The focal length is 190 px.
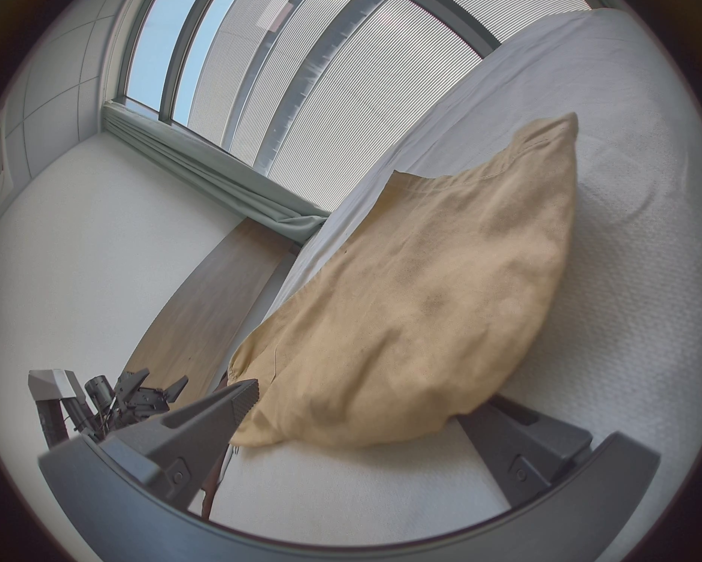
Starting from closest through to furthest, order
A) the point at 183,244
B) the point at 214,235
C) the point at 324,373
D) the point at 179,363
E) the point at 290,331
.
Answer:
the point at 324,373
the point at 290,331
the point at 179,363
the point at 183,244
the point at 214,235

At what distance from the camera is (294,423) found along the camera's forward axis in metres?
0.113

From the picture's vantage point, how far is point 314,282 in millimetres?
299

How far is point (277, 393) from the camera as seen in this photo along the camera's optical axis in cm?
14.7

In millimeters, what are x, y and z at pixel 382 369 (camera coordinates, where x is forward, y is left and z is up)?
(77, -13, -37)

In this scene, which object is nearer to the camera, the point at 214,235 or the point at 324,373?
the point at 324,373

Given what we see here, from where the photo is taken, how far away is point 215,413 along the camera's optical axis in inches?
2.04

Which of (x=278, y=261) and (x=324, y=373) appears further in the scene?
(x=278, y=261)

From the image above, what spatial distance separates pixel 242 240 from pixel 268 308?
0.493m

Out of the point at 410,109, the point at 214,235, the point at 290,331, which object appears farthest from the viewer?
the point at 214,235

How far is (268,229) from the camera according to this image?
4.268ft

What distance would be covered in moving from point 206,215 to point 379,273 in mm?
1442

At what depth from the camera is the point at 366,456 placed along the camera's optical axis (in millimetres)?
78

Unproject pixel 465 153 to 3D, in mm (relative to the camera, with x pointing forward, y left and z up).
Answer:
(165, -121, 133)

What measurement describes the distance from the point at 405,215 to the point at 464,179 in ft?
0.243

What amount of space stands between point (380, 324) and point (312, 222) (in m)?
1.168

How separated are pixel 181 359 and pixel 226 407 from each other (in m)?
0.983

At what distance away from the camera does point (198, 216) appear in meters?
1.052

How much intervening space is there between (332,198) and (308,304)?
42.20 inches

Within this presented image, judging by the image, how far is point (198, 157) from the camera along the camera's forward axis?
920 mm

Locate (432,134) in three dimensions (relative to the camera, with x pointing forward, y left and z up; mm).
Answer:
(313, -162, 287)

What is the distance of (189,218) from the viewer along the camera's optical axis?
100.8cm
